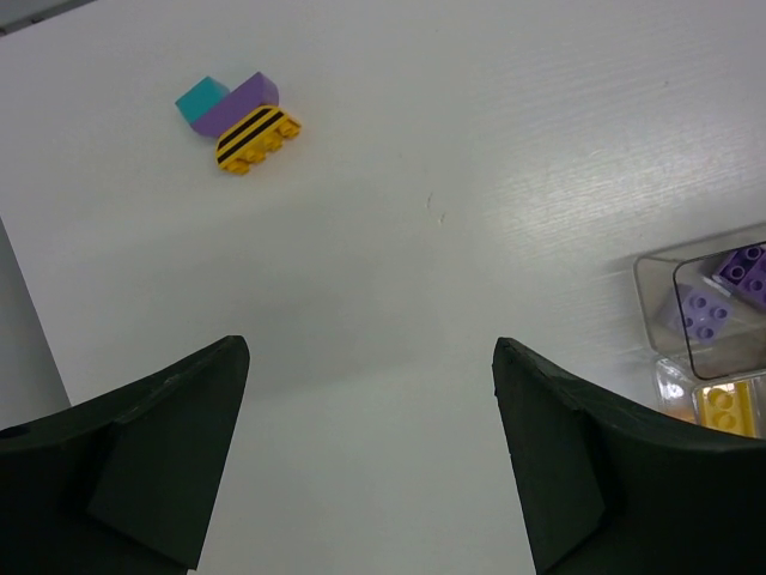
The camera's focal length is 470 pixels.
Which way should the lilac brick at (259, 90) slide to get closer to the centre of the photo, right or left? Right
To set a cup down as far from the lilac brick at (259, 90) as possible, which side of the image should it go on, right or left? Right
